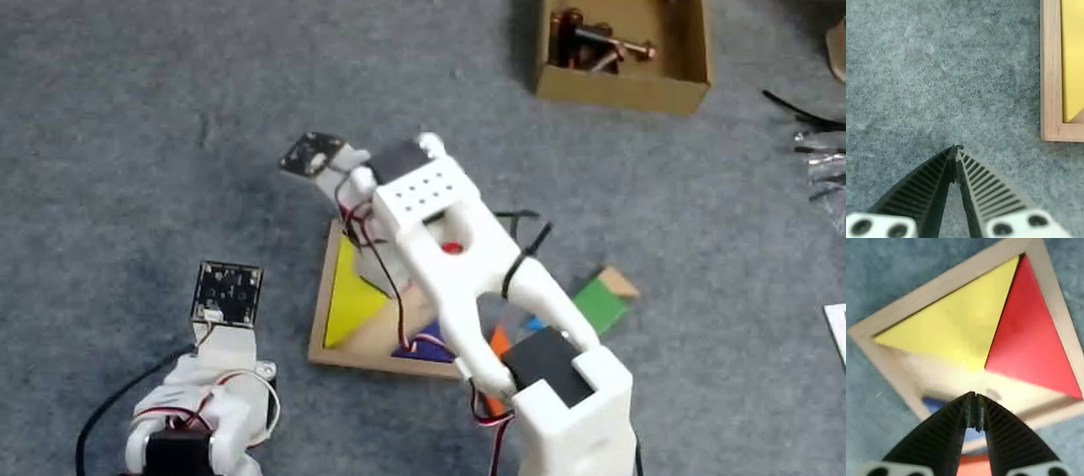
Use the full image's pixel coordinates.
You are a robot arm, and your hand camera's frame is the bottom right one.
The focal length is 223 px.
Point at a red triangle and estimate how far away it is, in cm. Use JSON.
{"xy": [1029, 347], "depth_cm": 13.3}
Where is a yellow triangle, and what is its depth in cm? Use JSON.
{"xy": [955, 322], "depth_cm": 12.7}
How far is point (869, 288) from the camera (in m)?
0.13
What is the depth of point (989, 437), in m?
0.10
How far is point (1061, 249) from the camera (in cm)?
11.8
